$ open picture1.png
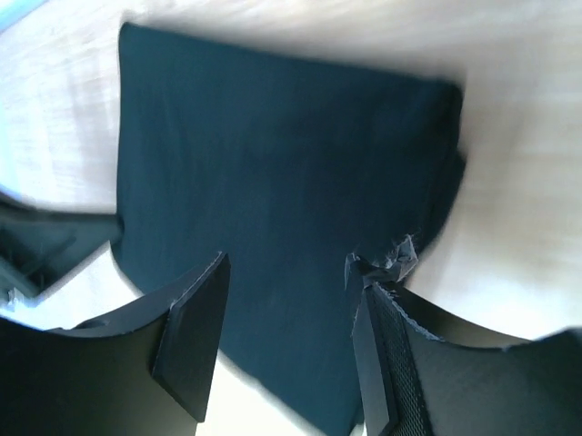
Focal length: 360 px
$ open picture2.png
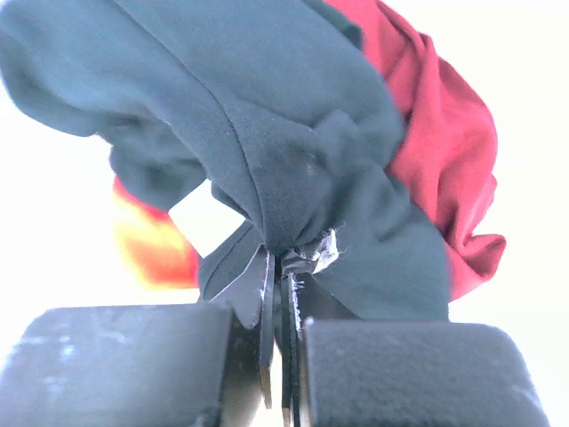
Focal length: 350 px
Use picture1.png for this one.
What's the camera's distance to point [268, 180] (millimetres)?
It's roughly 222mm from the lens.
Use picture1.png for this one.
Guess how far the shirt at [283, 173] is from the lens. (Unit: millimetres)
214mm or so.
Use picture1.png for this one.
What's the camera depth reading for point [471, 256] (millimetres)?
The depth is 166mm.
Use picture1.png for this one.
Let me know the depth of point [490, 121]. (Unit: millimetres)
It's about 149mm away.
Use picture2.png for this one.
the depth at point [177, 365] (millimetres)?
35mm, roughly.
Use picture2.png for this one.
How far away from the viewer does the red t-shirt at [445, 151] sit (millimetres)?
The red t-shirt at [445, 151] sits about 200mm away.
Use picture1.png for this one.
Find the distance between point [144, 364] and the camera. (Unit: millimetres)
Estimated at 70mm.
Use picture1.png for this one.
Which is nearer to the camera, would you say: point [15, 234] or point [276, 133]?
Point [276, 133], I think.
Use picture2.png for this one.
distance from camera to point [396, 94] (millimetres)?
Depth: 203mm.
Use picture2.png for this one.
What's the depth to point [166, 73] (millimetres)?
Depth: 165mm.
